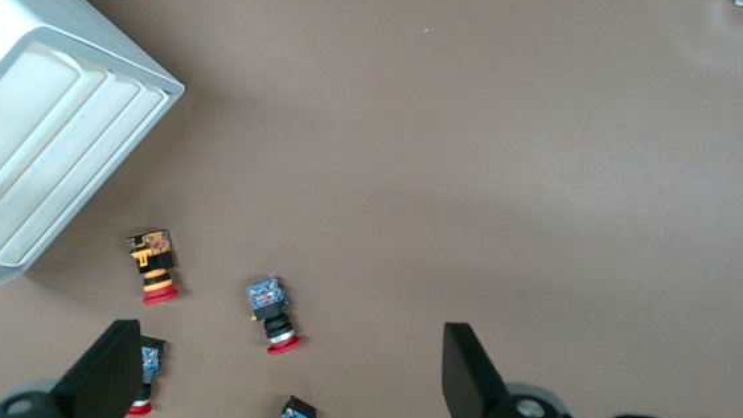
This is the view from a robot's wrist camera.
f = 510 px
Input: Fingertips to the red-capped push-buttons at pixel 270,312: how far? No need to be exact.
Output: around 39 centimetres
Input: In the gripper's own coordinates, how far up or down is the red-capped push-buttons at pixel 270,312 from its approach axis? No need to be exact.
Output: 13 centimetres down
